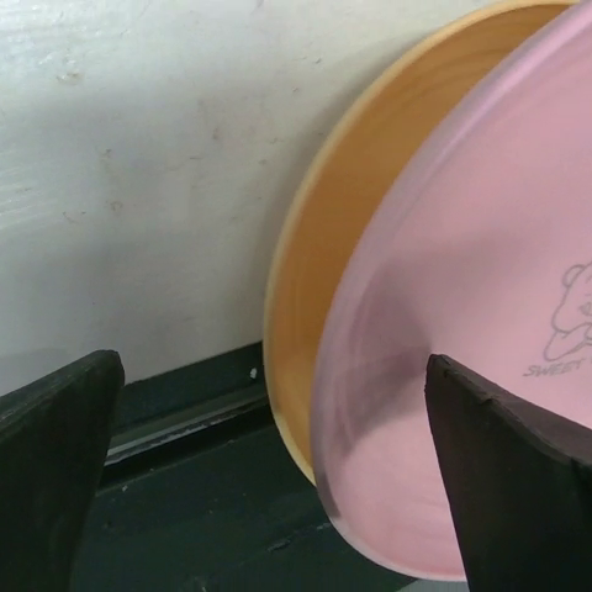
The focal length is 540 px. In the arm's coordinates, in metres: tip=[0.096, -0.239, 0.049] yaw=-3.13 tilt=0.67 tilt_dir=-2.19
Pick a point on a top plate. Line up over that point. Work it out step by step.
Top plate: at (586, 253)
Where the gripper would land: (272, 363)
Offset right in the image ≈ 0.084 m
Offset up in the image ≈ 0.029 m
Image right, in the arm's axes = (cos(yaw), sin(yaw)) = (cos(-3.13), sin(-3.13)) = (-1.000, -0.012)
Image up, in the arm's axes = (-sin(yaw), cos(yaw)) = (0.012, -1.000)
Move = offset right × image right + offset up × image up = 0.084 × (-1.000, -0.012) + 0.029 × (0.012, -1.000) = (-0.084, -0.030) m
Goal = tip + move = (0.096, -0.239) + (-0.084, -0.030) = (0.012, -0.269) m
Distance to move = √((-0.084)² + (-0.030)²) = 0.089 m
Already lined up (within 0.02 m)? 0.089 ≥ 0.02, so no
